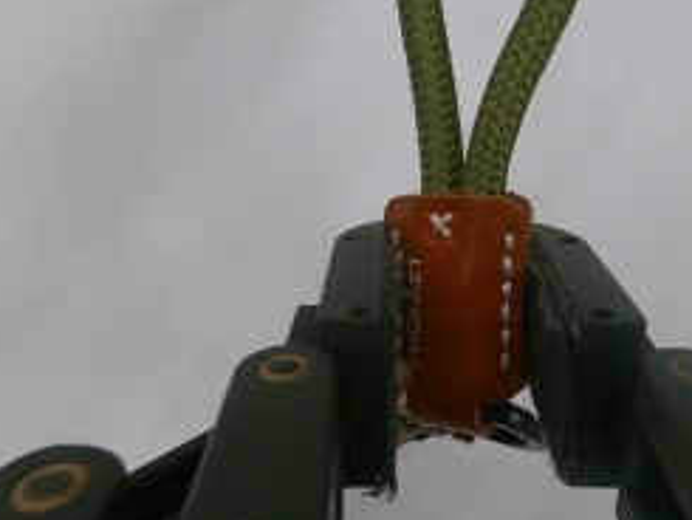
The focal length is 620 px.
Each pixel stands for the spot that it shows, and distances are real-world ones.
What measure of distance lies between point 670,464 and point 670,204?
0.171 m

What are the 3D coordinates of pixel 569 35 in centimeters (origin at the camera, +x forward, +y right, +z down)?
(21.3, 7.9, -8.0)

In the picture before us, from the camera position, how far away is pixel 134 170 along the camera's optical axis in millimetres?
204

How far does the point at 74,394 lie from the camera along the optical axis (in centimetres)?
19.6

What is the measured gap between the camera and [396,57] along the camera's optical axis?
8.29 inches

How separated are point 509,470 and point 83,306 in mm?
145

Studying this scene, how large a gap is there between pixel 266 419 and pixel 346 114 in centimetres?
15.5

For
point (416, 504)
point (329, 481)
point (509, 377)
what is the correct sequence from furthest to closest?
point (416, 504) → point (509, 377) → point (329, 481)

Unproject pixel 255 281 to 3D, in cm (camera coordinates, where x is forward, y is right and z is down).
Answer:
(20.1, -2.8, 0.7)

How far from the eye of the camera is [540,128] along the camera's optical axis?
0.209 m

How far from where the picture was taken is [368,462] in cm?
8.1

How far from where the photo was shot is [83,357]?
19.8cm

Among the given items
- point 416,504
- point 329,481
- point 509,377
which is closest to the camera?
point 329,481

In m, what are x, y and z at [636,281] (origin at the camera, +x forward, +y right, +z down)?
(0.203, 0.101, 0.007)

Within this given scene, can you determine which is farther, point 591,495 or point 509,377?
point 591,495

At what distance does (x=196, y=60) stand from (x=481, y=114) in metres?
0.139

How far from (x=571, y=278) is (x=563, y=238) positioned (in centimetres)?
1.6

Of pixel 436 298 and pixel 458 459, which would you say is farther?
pixel 458 459

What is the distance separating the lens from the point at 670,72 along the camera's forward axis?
0.212 m

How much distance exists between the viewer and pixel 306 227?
0.203m

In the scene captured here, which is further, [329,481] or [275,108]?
[275,108]

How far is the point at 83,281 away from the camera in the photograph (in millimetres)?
200

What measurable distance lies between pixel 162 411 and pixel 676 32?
8.69 inches
